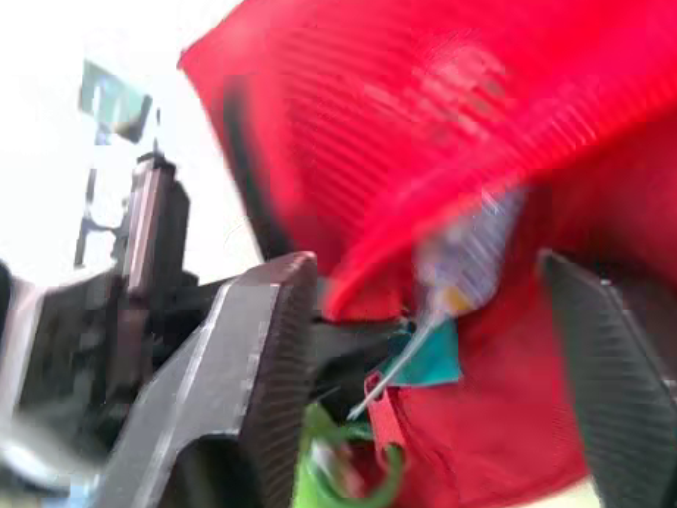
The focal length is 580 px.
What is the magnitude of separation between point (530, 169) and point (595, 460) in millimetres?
41

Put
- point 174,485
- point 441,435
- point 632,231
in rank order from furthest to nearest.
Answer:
1. point 441,435
2. point 632,231
3. point 174,485

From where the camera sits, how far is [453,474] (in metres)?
0.14

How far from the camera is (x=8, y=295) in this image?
151 mm

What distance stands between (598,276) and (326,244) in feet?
0.20

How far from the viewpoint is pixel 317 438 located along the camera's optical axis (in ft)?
0.53

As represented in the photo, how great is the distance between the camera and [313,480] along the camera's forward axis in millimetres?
156

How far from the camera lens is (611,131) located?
0.07 metres

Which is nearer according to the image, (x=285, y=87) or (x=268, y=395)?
(x=268, y=395)

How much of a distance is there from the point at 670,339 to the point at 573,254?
0.03 metres

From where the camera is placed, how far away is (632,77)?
7.0 cm

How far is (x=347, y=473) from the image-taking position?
6.29 inches

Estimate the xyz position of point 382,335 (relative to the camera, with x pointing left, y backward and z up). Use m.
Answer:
(-0.010, -0.132, -0.019)

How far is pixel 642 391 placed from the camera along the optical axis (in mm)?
63

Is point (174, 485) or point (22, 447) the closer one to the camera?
point (174, 485)

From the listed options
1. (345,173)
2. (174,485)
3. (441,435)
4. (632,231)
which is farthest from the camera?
(441,435)

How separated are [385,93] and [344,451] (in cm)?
10.5

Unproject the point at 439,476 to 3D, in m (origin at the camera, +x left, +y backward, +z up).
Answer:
(-0.025, -0.143, -0.055)

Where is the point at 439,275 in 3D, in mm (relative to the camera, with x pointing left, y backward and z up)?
(-19, -109, -4)

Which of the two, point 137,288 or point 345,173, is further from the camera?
point 137,288

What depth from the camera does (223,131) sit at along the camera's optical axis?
0.440 feet

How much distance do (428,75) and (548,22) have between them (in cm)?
2.1

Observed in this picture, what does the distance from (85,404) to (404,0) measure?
122 mm
